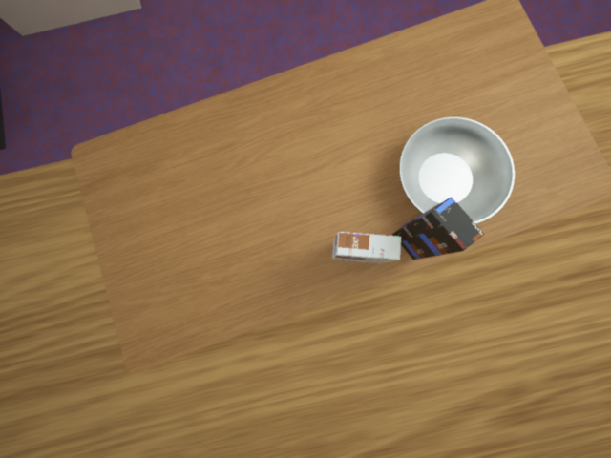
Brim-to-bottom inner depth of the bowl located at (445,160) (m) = 0.032
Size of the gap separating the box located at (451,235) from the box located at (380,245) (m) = 0.019
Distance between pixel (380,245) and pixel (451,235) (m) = 0.066
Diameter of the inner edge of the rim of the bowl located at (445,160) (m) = 0.129
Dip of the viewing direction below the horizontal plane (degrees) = 81
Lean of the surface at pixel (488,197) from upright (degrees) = 50
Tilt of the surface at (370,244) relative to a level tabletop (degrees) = 0
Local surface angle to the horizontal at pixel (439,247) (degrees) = 90
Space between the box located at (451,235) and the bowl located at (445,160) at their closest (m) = 0.011
